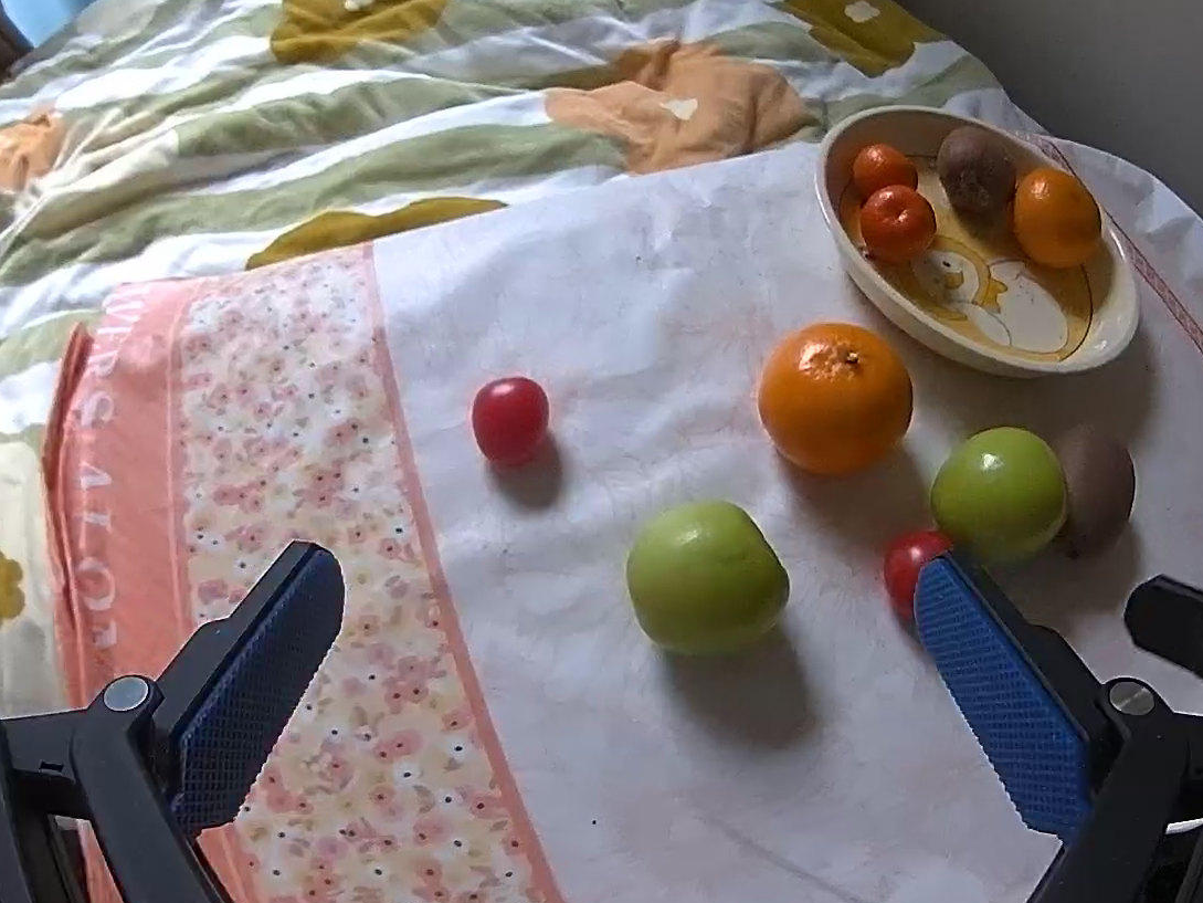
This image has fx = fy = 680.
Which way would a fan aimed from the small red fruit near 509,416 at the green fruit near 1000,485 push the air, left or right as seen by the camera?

right

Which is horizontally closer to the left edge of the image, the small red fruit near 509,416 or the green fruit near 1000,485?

the small red fruit

